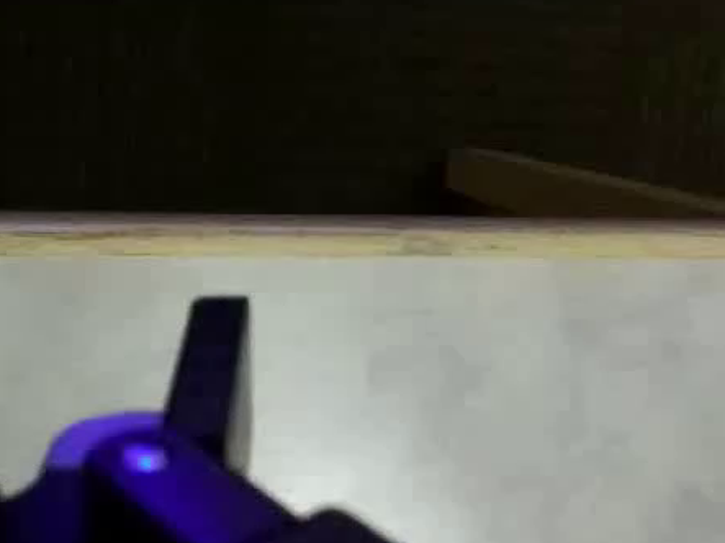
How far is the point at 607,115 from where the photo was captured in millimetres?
1356

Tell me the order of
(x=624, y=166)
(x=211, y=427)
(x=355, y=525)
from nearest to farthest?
1. (x=355, y=525)
2. (x=211, y=427)
3. (x=624, y=166)

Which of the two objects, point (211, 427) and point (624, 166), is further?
point (624, 166)

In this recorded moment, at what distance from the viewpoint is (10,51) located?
46.57 inches

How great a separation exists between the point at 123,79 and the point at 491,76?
39.8 cm

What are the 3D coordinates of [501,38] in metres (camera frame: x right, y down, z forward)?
(0.153, -0.257, 1.305)

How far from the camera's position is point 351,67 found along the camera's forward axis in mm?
1269

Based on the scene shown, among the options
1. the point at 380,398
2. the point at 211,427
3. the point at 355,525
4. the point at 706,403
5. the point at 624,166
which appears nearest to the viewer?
the point at 355,525

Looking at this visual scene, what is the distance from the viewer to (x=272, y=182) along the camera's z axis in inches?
50.11

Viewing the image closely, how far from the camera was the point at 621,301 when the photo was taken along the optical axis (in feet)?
1.586

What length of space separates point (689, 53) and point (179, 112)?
58.8 centimetres

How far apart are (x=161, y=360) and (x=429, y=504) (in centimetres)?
12.2

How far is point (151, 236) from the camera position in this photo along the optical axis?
427mm

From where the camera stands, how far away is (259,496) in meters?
0.110

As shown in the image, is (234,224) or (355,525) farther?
(234,224)

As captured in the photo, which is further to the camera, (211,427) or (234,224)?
(234,224)

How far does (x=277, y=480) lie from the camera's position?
0.456 m

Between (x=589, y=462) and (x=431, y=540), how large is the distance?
0.239ft

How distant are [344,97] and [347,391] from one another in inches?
33.40

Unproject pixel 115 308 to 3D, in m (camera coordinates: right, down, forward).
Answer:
(-0.088, 0.013, 0.429)

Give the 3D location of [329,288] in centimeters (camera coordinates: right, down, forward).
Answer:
(-1.2, 0.6, 44.7)

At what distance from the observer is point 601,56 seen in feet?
4.394

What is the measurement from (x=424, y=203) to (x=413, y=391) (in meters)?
0.865
